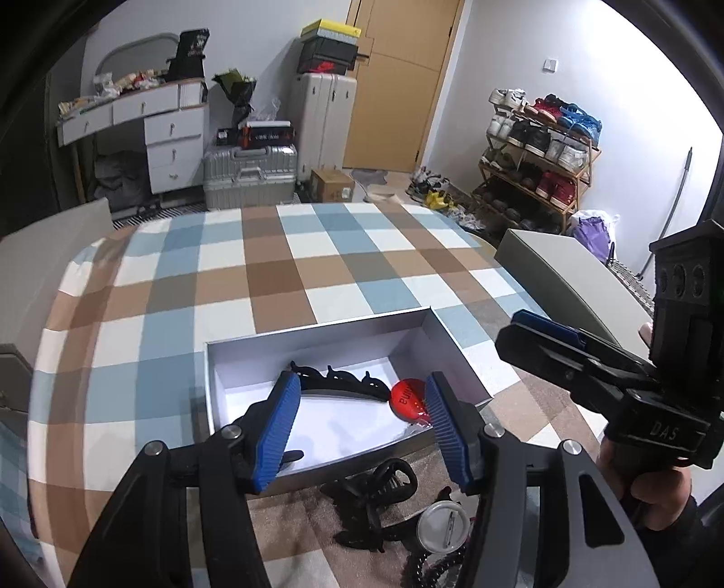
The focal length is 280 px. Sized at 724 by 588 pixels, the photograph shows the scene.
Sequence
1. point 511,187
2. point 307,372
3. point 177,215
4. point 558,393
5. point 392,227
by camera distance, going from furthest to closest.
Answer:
point 511,187 > point 177,215 > point 392,227 > point 558,393 > point 307,372

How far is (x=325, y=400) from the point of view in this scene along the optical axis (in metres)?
0.222

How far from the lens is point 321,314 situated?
11.60 inches

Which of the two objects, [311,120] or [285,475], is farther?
[311,120]

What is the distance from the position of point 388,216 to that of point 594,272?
1.569ft

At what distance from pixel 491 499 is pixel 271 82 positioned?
83.21 inches

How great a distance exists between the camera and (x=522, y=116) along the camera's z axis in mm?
1066

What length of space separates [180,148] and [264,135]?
1.686 feet

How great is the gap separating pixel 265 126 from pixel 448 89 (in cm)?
171.3

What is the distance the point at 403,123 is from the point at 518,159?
3.543 ft

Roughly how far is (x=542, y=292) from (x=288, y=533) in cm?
49.3

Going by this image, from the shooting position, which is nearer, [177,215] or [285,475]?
[285,475]

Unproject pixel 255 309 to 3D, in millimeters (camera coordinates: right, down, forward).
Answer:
(-113, 0, 280)

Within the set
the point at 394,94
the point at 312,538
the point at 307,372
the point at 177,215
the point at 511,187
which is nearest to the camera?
the point at 312,538

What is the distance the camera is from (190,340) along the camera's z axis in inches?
9.22

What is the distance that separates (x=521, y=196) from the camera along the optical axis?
1.366 meters

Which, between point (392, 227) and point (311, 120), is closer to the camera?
point (392, 227)

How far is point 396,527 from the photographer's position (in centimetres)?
14.9

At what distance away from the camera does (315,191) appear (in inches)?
55.72

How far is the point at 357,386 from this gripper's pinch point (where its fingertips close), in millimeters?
96

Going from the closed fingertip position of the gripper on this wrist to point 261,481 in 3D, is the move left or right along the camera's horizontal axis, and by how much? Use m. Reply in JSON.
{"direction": "left", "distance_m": 0.027}

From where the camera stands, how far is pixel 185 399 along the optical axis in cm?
19.3

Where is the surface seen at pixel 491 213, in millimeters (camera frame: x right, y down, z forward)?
(781, -580, 1491)

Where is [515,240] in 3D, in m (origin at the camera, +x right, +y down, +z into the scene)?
(0.291, -0.132, 0.464)

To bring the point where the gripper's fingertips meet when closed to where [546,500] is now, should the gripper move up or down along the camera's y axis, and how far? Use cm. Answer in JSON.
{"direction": "down", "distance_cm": 1.9}

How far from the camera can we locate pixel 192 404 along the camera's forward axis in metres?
0.191

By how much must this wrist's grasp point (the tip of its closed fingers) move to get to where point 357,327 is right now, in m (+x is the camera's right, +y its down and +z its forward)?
(-0.004, -0.021, 0.085)
